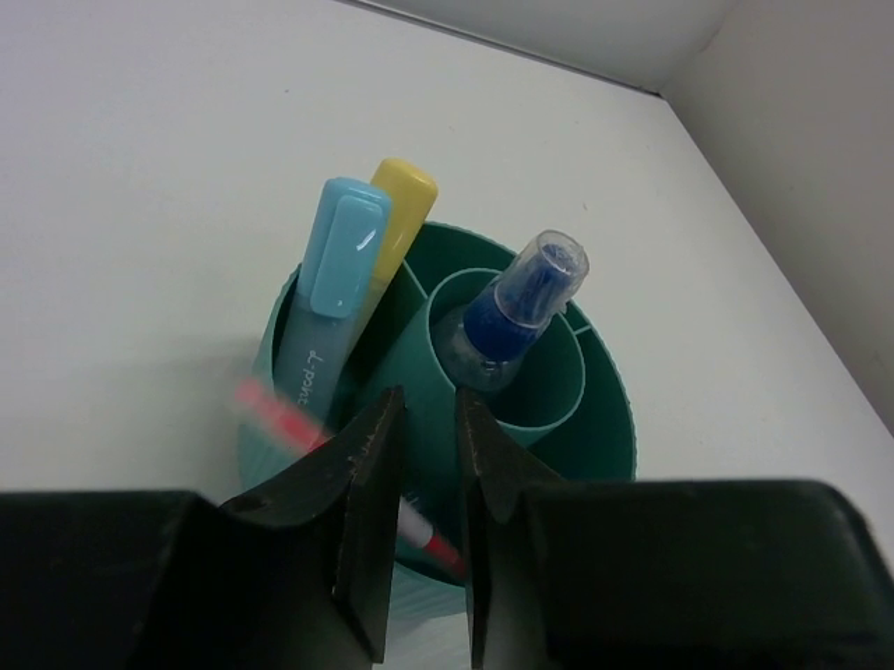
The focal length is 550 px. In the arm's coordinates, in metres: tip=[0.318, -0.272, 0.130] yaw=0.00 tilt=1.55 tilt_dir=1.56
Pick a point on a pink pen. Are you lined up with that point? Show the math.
Pink pen: at (411, 522)
Where the gripper would land, going straight down: (306, 536)
Error right in the image: about 0.015 m
Error up in the image: about -0.017 m (measured in the arm's xy plane; from this camera angle, the point appears above the landing spot)
Image right, in the arm's axes = (cos(yaw), sin(yaw)) = (cos(0.00), sin(0.00)) = (1.000, 0.000)
Image up, in the arm's axes = (-sin(yaw), cos(yaw)) = (0.000, 1.000)
Move = error right * image right + error up * image up = 0.015 * (1.000, 0.000) + (-0.017) * (0.000, 1.000) = (0.015, -0.017) m
Target = tip + move = (0.318, -0.272) + (0.015, -0.017) = (0.333, -0.289) m
Distance to move = sqrt(0.015^2 + (-0.017)^2) = 0.023 m
Lined up (within 0.02 m)? 0.023 >= 0.02, so no
